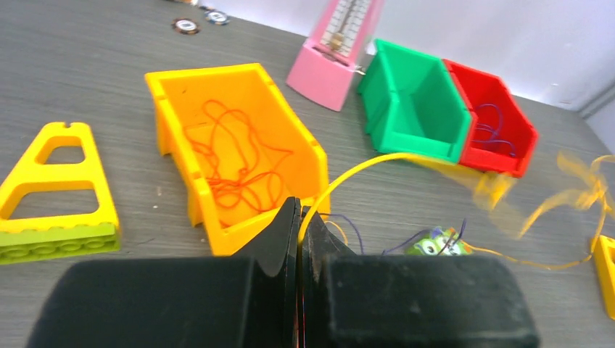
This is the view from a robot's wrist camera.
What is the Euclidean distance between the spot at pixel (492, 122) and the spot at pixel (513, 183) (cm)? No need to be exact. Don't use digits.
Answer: Ten centimetres.
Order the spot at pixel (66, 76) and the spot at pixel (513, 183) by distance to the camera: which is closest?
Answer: The spot at pixel (66, 76).
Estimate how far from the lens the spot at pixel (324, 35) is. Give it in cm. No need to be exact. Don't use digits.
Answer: Forty-two centimetres.
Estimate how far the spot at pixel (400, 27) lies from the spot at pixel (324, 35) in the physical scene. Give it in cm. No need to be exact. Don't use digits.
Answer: Twenty-five centimetres.
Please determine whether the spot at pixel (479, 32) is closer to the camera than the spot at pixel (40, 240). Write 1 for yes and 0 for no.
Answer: 0
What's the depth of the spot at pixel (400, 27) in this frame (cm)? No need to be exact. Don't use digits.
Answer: Fifty-nine centimetres.
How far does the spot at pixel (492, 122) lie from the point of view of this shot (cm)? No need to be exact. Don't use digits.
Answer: Fifty-two centimetres.
